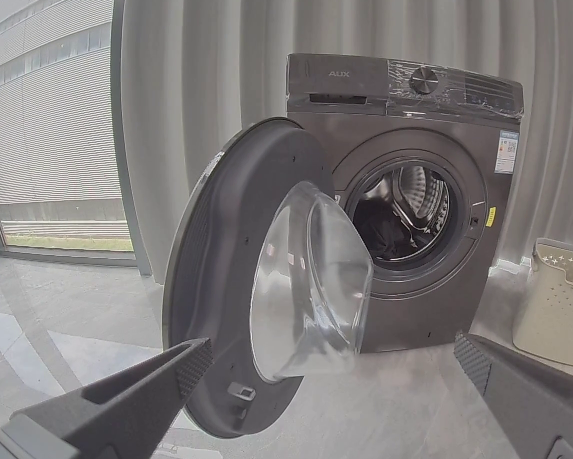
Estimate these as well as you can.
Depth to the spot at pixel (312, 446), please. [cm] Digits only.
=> 52.6
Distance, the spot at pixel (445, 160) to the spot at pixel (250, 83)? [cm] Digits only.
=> 69.4
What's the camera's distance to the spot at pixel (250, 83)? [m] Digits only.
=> 0.838
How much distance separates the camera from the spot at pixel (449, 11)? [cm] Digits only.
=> 66.4
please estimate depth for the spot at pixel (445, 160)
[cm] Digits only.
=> 52.0
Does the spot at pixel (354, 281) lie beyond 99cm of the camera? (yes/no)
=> no
